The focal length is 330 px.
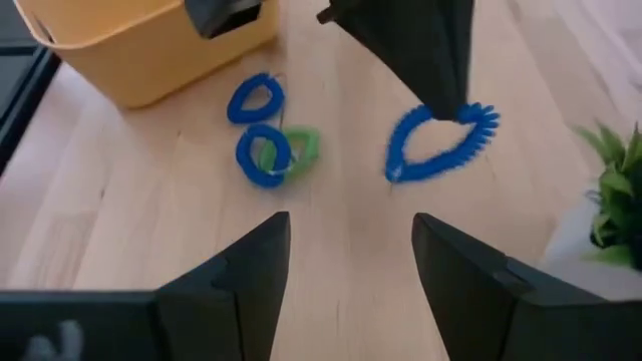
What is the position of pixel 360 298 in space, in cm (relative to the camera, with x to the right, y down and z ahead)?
(2.6, 7.5, 20.8)

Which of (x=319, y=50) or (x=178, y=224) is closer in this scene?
(x=178, y=224)

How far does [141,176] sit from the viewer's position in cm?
25.9

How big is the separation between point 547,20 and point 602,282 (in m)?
0.294

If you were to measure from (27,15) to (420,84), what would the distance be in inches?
11.12

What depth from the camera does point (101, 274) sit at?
8.69 inches

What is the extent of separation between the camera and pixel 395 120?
0.278 meters

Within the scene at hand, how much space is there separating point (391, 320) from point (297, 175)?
120 mm

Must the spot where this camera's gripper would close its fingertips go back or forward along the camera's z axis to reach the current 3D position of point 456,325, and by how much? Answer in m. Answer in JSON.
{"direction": "back", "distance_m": 0.030}

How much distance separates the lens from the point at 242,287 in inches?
2.49

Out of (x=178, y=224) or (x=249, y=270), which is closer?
(x=249, y=270)

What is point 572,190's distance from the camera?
0.241 meters

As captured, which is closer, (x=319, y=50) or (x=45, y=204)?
(x=45, y=204)

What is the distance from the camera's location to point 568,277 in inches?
7.13

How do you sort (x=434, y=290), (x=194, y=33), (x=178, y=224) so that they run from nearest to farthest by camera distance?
(x=434, y=290) → (x=178, y=224) → (x=194, y=33)

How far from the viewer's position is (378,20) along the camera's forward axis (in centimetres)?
14.9

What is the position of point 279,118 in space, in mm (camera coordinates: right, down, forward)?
(-36, -53, 283)

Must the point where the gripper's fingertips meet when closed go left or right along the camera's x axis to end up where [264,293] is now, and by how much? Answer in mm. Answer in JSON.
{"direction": "left", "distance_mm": 24}

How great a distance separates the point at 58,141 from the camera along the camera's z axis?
0.280m

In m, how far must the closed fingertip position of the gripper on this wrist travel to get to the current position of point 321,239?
0.122

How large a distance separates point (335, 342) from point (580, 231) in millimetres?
145

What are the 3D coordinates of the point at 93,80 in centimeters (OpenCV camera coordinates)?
(-17.7, -7.8, 25.3)

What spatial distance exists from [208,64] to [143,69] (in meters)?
0.058

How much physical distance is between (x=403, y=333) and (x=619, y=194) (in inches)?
5.13

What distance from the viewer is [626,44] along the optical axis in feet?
1.033

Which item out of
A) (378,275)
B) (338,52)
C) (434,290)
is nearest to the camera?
(434,290)

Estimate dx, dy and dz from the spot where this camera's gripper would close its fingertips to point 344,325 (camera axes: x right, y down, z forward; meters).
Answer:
(0.004, 0.071, 0.092)
